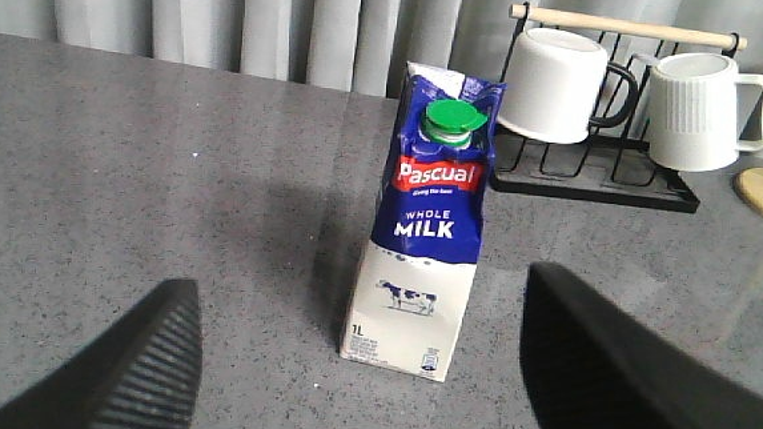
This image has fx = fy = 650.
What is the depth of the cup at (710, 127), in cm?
63.3
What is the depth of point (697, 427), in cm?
6.9
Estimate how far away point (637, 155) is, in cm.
78.6
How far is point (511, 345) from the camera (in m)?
0.495
